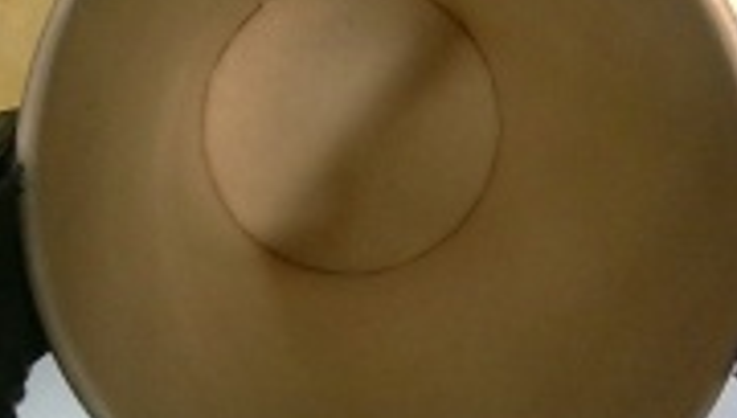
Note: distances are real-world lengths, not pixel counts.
point (440,100)–point (436,96) distance ... 0.1 cm
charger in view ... nope
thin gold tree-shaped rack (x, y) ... thin gold tree-shaped rack not visible
